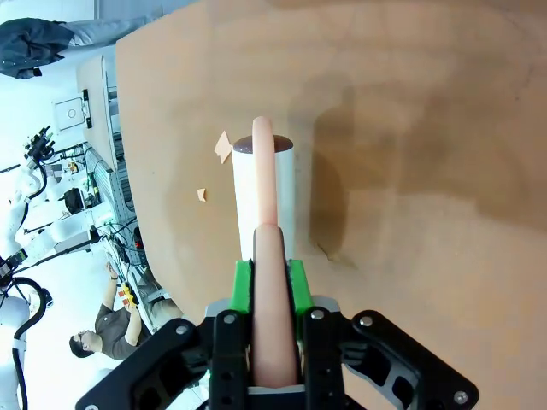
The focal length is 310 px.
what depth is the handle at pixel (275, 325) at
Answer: ~4.6 inches
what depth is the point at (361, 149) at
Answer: ~7.8 inches
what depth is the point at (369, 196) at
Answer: ~8.0 inches
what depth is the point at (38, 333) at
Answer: ~94.4 inches
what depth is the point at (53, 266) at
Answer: ~116.2 inches
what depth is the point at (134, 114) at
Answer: ~21.3 inches
